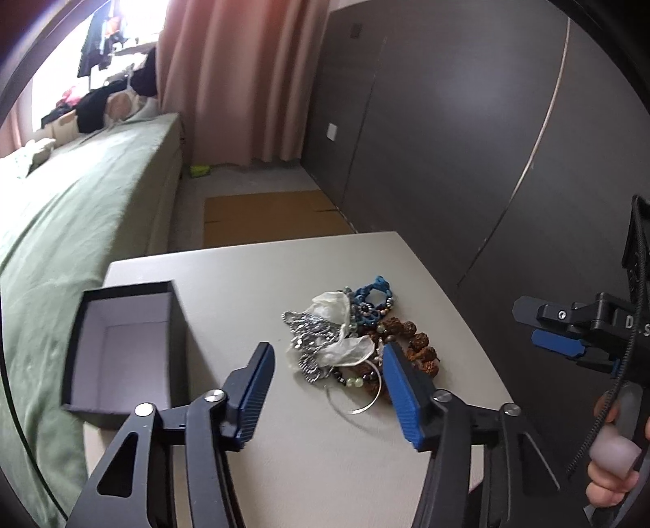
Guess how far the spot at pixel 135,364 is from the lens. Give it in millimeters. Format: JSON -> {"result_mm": 170}
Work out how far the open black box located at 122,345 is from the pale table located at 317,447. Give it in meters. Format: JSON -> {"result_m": 0.202}
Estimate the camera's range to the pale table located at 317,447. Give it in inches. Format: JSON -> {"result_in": 6.5}
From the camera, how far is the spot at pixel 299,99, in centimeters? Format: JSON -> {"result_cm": 119.1}
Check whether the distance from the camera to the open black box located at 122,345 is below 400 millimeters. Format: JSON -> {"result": true}
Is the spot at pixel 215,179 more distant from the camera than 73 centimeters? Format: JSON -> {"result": true}
